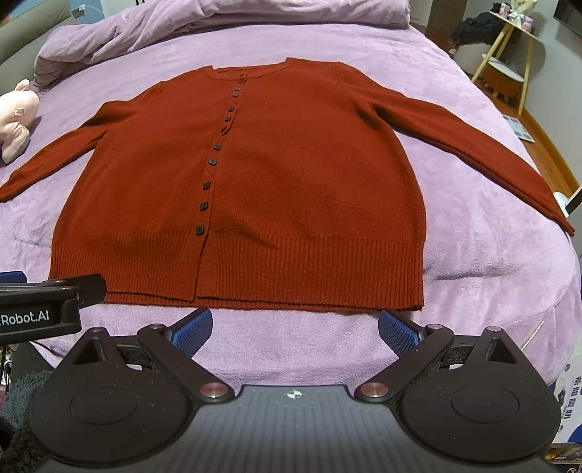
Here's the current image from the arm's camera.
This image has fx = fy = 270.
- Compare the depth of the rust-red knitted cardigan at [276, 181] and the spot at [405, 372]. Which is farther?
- My answer is the rust-red knitted cardigan at [276, 181].
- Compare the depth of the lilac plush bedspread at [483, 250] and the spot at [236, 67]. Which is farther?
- My answer is the spot at [236, 67].
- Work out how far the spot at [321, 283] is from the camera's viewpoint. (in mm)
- The spot at [321, 283] sits about 257 mm away.
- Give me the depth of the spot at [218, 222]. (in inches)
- About 11.0 in.
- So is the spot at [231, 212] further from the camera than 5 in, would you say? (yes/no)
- Yes.
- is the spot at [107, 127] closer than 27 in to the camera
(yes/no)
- Yes.
